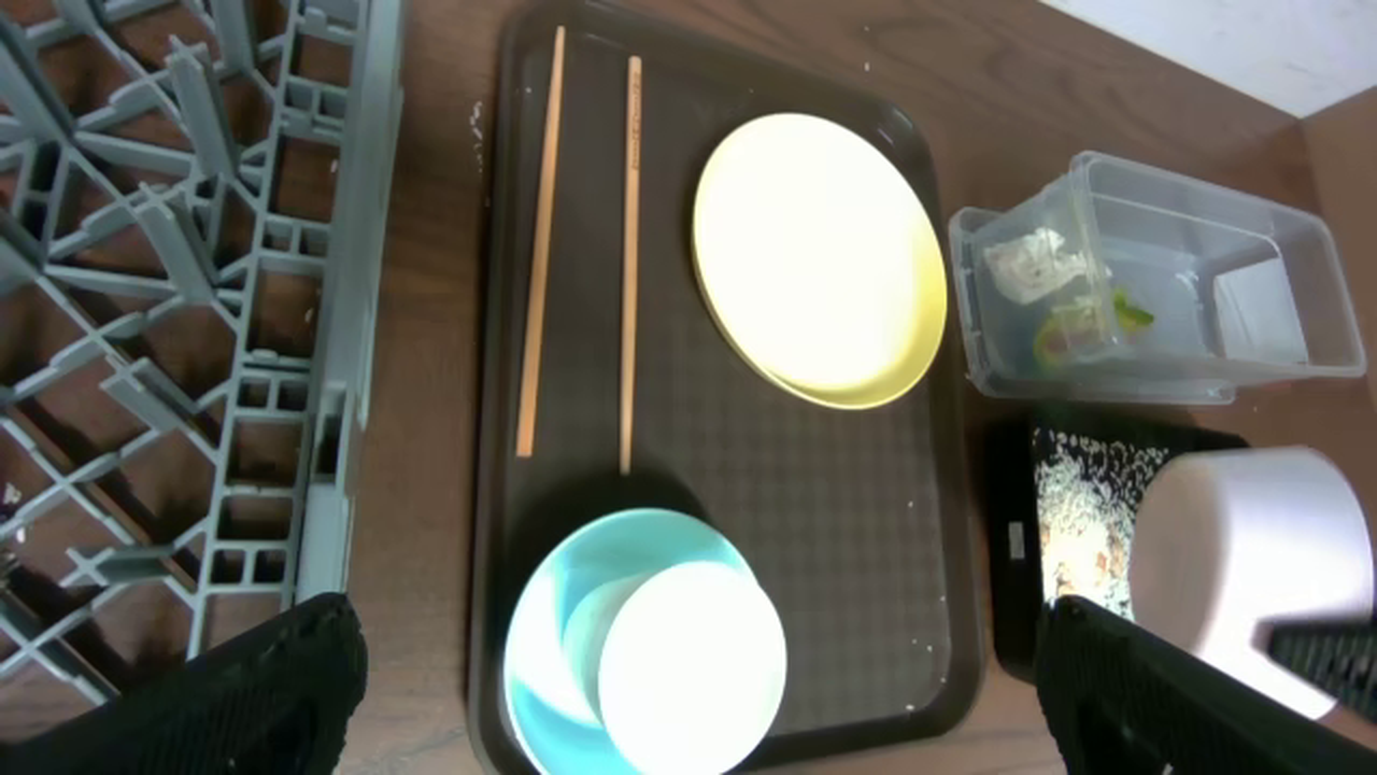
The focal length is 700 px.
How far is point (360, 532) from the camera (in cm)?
29.4
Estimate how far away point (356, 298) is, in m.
0.22
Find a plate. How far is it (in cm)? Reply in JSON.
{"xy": [814, 235], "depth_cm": 43.9}
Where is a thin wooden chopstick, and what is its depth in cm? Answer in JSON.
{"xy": [556, 65], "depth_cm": 38.0}
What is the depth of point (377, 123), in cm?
23.8
